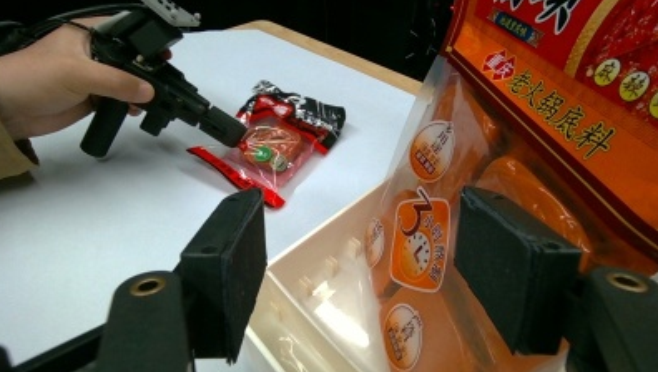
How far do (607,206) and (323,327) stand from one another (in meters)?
0.180

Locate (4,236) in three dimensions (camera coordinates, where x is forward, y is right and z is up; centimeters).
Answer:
(29.2, -26.4, -4.1)

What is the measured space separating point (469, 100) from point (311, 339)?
15.9 cm

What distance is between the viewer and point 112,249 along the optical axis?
285 millimetres

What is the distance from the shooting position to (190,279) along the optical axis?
6.9cm

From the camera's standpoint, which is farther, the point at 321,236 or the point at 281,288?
the point at 321,236

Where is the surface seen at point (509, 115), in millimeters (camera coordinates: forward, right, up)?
(155, 78, 31)

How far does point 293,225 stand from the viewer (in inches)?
12.19

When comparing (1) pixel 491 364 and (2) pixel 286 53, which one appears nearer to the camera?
(1) pixel 491 364

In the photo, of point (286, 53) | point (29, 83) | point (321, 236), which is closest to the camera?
point (321, 236)

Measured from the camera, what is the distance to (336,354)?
197mm

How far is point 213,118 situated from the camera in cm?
34.3

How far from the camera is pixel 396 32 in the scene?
63.52 inches

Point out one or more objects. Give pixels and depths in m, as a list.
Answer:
- packet (281, 141): 0.368 m
- bag (510, 180): 0.145 m

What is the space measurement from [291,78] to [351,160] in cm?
19.5

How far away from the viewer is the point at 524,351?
0.073 meters

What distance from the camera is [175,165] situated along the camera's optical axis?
1.191 ft

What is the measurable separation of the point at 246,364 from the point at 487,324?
15.0 cm
